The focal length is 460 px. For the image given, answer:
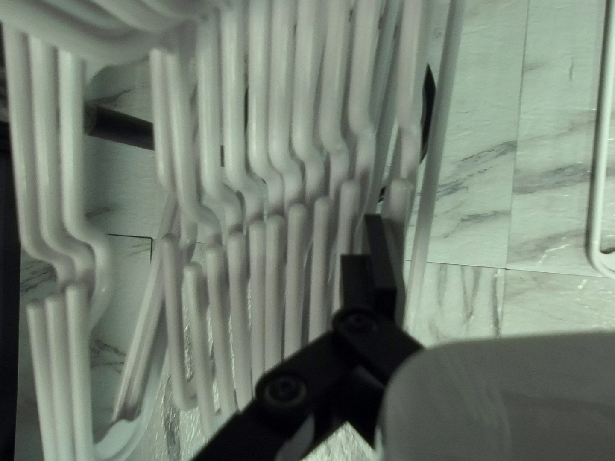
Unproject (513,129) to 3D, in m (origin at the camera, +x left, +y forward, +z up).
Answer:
(-0.149, 0.336, 0.073)

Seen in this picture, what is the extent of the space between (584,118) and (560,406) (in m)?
0.313

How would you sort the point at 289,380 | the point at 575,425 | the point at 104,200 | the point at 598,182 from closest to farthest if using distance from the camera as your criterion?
the point at 575,425 → the point at 289,380 → the point at 598,182 → the point at 104,200

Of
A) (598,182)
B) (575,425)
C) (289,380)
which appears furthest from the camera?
(598,182)

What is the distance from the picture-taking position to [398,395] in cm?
7.7

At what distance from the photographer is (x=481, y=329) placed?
34.4 cm

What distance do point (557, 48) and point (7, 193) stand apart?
2.013 feet

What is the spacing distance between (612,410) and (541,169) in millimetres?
298

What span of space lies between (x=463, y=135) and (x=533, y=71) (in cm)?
6.4

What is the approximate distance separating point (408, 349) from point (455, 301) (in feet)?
0.885

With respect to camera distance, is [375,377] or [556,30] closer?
[375,377]

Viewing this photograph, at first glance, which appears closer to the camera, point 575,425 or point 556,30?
point 575,425

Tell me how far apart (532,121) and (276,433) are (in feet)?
1.037

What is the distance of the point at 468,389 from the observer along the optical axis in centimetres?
7.3

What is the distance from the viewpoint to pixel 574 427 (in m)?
0.066

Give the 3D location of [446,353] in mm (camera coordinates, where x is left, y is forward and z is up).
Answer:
(-24, 80, -21)

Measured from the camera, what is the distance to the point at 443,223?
13.91 inches

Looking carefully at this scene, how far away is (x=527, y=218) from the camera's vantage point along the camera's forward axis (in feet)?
1.094

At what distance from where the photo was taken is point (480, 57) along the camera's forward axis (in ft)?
1.127

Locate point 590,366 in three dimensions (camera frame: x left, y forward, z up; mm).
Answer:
(-47, 75, -22)

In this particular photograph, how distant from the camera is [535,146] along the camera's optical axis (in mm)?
331

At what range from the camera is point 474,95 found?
34.5 centimetres

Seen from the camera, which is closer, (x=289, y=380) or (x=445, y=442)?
(x=445, y=442)
